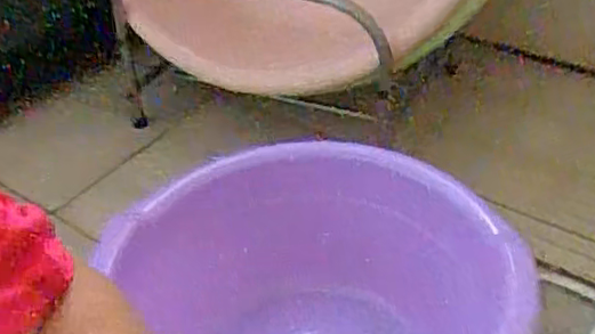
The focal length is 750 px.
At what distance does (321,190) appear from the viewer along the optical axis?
2.292 ft

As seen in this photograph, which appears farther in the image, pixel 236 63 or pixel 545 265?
pixel 236 63

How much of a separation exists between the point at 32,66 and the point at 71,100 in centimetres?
6.1

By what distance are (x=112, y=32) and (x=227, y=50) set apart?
0.474 feet

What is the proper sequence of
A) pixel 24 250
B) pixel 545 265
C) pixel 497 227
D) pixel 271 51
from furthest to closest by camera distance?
pixel 271 51
pixel 545 265
pixel 497 227
pixel 24 250

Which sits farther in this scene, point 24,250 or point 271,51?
point 271,51

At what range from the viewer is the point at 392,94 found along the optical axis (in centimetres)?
86.7

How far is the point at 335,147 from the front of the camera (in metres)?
0.678

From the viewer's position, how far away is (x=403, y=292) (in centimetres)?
70.9

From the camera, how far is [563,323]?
70.0 cm

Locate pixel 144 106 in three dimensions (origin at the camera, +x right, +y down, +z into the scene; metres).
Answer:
(-0.191, -0.075, 0.932)

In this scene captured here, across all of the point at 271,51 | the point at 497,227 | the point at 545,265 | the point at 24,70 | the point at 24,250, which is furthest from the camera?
the point at 24,70

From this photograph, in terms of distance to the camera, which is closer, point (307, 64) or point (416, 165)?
point (416, 165)

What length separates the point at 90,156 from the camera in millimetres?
974

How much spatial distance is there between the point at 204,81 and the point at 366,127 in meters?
0.202

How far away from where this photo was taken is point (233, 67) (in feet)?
2.828

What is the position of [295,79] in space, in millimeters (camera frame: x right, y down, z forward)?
(-3, -100, 849)

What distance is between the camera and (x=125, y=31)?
0.865 m

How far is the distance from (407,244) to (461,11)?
0.791ft

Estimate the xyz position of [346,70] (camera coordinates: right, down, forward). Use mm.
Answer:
(54, -106, 811)

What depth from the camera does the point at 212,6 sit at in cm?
77.8

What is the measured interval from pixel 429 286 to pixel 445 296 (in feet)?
0.059

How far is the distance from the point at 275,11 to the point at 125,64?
0.234 metres
